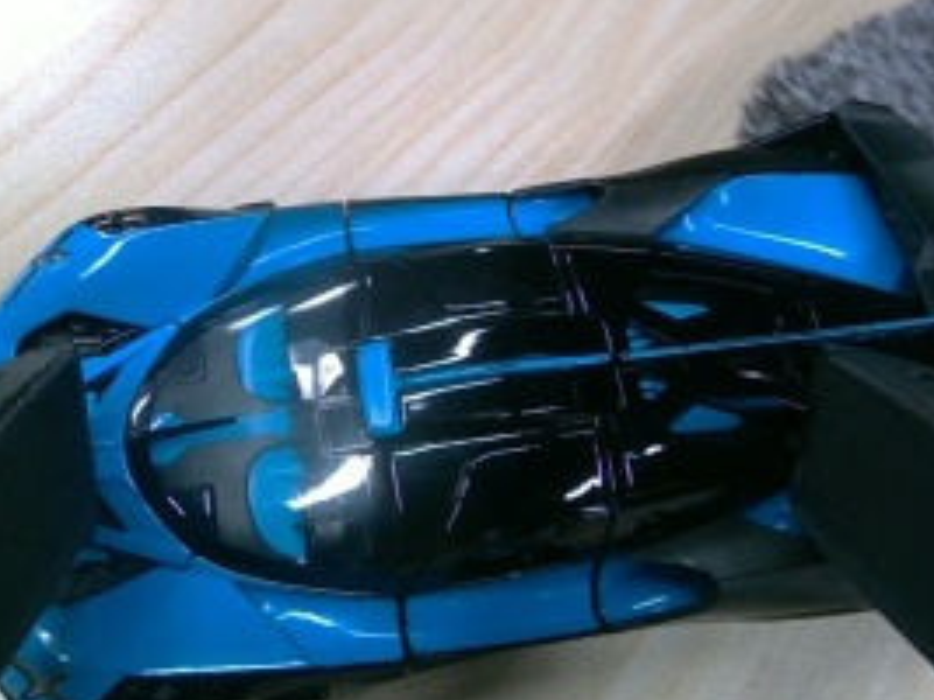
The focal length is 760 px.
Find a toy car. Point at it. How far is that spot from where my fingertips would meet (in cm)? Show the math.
Where the fingertips would meet: at (432, 379), depth ~ 11.4 cm
Toy car: at (446, 400), depth ~ 9.5 cm
Ahead = object depth - fingertip depth = 9.5 - 11.4 = -1.9 cm
Right of the fingertips ~ 0.0 cm
Down from the fingertips ~ 0.1 cm
Total distance = sqrt(ahead**2 + right**2 + down**2) = sqrt((-1.9)**2 + 0.0**2 + 0.1**2) = 1.9 cm
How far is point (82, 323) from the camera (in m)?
0.103
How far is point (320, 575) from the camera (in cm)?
9.3
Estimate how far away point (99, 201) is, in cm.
13.8
